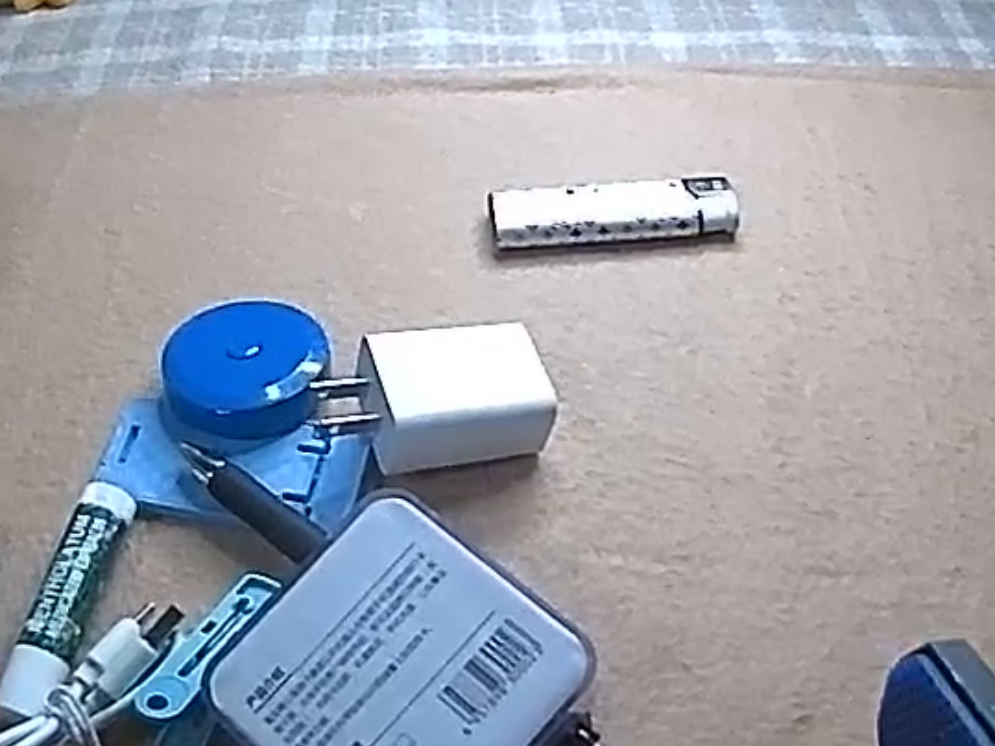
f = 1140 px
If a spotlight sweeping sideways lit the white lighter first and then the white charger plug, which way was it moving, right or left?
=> left
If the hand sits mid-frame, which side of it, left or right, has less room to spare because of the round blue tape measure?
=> left
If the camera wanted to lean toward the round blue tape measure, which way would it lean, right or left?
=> left
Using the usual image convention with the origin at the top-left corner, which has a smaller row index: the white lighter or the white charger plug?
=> the white lighter
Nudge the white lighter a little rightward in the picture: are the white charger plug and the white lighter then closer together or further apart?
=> further apart
